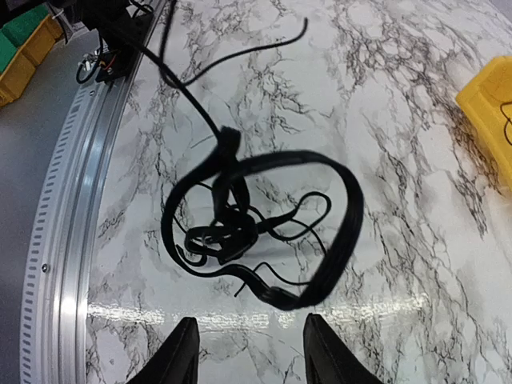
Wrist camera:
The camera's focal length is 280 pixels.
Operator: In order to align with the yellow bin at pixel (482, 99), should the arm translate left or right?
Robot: right
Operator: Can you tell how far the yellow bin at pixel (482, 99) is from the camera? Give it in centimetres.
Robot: 19.2cm
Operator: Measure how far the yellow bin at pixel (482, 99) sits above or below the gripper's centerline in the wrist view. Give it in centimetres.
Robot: up: 8.3cm
